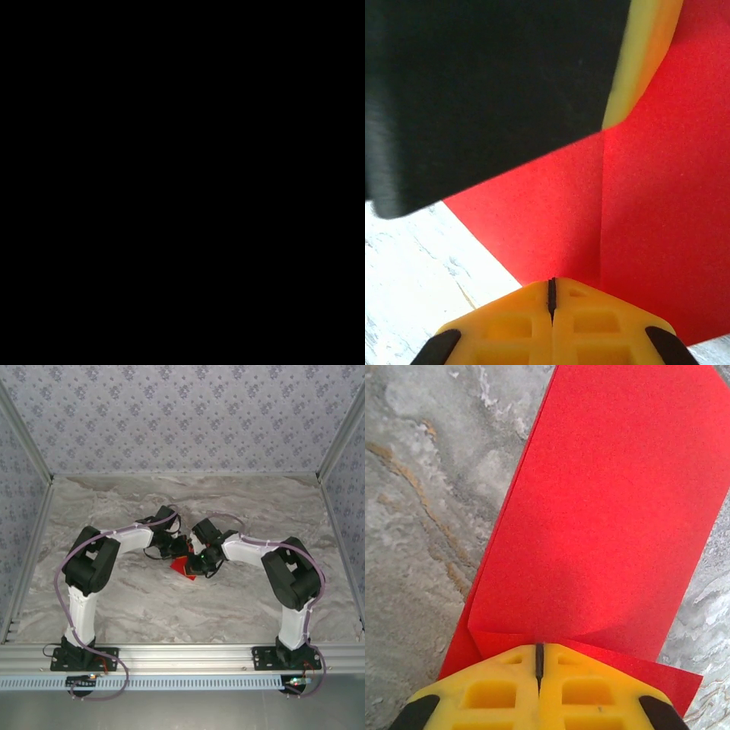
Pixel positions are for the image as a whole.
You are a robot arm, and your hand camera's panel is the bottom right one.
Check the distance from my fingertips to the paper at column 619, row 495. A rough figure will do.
Approximately 5 centimeters.
